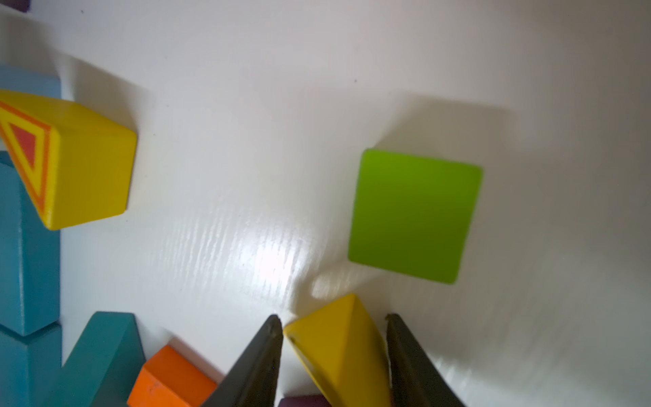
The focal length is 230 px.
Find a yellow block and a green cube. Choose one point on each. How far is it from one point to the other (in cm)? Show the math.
Yellow block: at (71, 150), depth ≈ 8.5 cm
Green cube: at (417, 194), depth ≈ 6.5 cm
Offset across the image ≈ 12.2 cm
Depth offset = 8.5 - 6.5 = 2.0 cm
Total distance = sqrt(offset across the image^2 + depth offset^2) = sqrt(12.2^2 + 2.0^2) = 12.4 cm
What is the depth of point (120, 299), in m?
0.12
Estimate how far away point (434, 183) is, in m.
0.06
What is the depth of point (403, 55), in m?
0.08
